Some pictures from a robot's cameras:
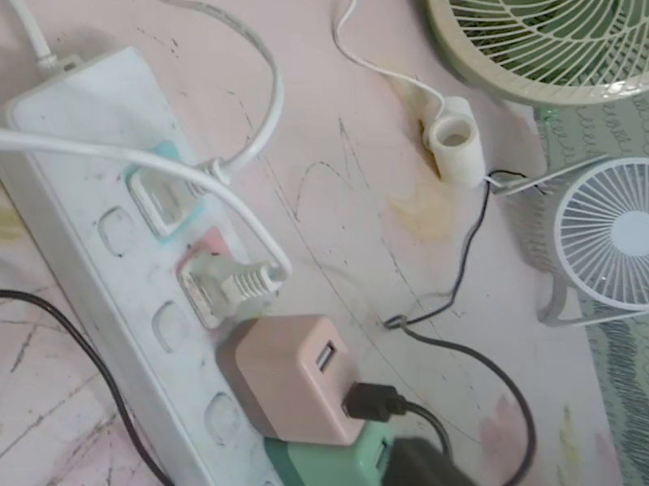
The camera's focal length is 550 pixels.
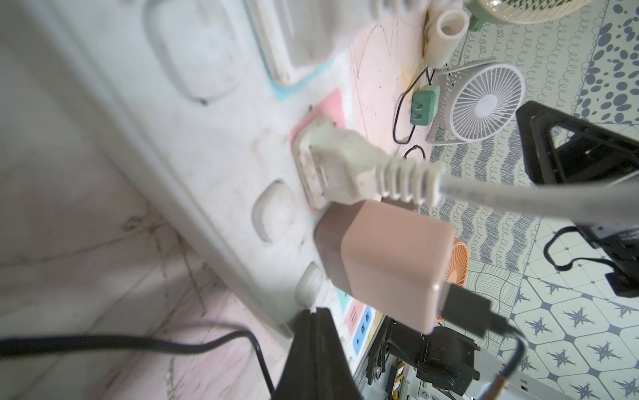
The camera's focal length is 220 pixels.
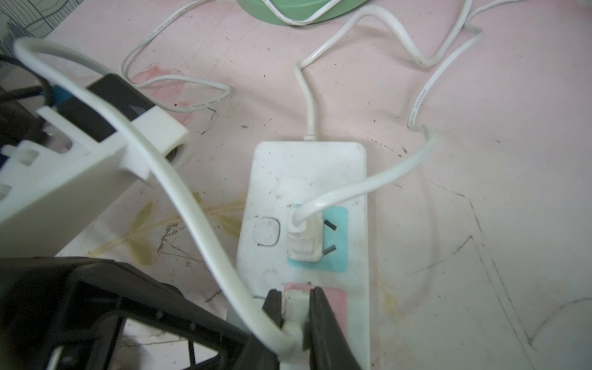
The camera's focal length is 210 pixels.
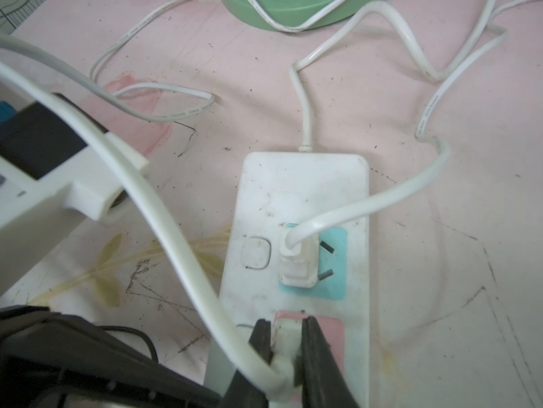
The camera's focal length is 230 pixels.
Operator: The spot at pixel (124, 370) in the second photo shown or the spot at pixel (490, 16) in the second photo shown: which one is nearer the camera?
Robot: The spot at pixel (124, 370) in the second photo shown
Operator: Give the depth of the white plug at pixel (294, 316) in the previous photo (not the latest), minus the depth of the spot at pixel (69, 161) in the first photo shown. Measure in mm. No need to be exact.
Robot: -114 mm
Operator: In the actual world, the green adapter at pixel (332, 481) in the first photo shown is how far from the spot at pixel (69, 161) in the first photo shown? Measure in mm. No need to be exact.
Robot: 155 mm
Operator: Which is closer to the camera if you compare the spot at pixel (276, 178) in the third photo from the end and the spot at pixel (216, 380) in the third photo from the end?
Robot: The spot at pixel (276, 178) in the third photo from the end
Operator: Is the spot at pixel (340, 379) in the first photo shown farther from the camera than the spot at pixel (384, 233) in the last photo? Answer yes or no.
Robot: Yes
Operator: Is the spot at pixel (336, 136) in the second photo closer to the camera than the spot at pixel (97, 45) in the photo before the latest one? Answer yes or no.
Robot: Yes
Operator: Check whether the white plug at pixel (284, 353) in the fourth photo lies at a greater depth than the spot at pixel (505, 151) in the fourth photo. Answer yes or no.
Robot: No
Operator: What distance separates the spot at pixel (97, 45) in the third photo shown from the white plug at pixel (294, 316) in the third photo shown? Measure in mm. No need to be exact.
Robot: 401 mm
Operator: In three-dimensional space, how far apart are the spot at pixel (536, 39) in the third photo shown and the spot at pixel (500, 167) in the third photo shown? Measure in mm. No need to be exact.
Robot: 128 mm
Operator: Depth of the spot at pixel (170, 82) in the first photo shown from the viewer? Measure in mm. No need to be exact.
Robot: 279 mm
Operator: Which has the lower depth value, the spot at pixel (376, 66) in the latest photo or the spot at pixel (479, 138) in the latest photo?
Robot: The spot at pixel (479, 138) in the latest photo
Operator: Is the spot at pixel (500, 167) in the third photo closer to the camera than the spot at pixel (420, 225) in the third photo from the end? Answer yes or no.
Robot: No
